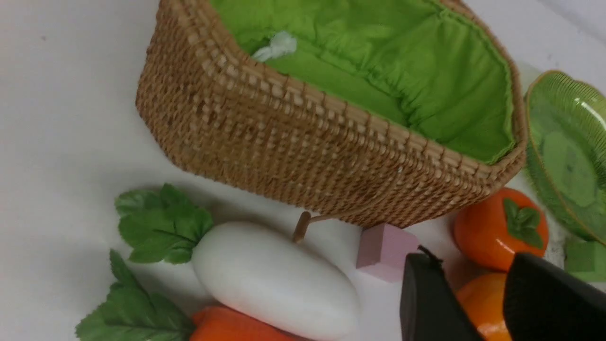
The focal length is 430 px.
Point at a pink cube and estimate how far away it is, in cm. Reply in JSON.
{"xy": [388, 243], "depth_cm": 34.6}
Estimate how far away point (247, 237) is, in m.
0.276
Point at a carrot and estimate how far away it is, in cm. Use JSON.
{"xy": [224, 325], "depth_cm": 25.8}
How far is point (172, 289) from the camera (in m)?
0.286
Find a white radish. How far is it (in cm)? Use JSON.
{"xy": [272, 281], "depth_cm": 27.0}
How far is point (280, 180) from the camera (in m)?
0.313
